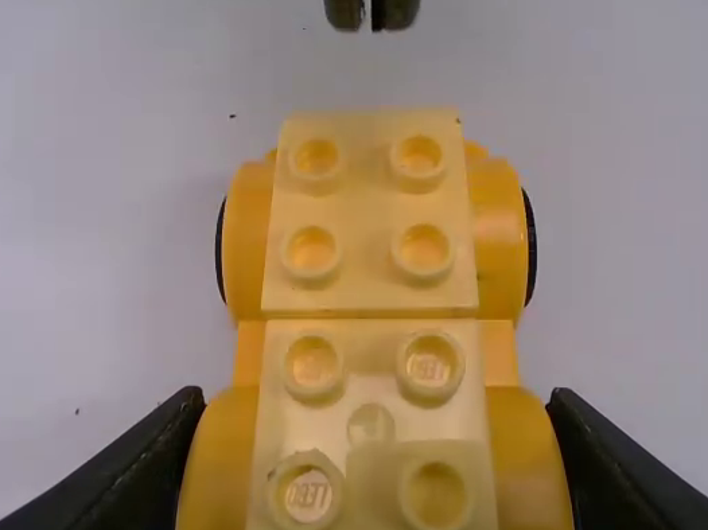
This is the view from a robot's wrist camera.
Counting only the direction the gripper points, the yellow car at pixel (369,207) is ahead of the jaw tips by 0.7 cm.
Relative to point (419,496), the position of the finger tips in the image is higher.
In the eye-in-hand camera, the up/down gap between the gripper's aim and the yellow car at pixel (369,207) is 3.8 cm up.
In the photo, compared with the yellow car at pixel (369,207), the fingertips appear lower.
